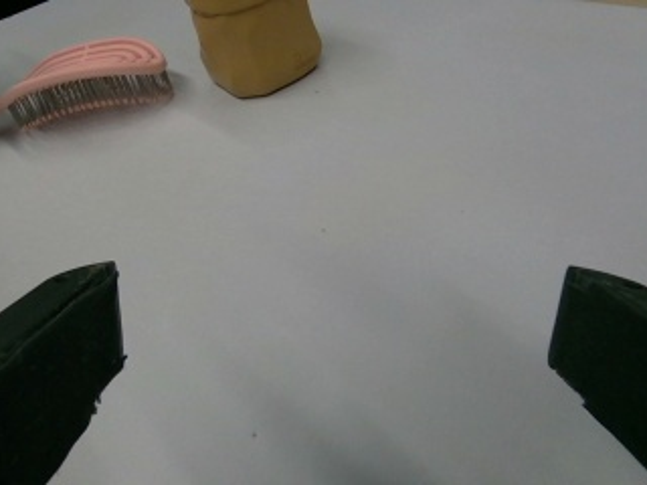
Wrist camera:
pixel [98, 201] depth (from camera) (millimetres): 248
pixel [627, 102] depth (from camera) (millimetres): 245
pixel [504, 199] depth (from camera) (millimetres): 210
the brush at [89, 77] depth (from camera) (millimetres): 296
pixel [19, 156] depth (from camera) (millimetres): 293
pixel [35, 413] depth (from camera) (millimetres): 61
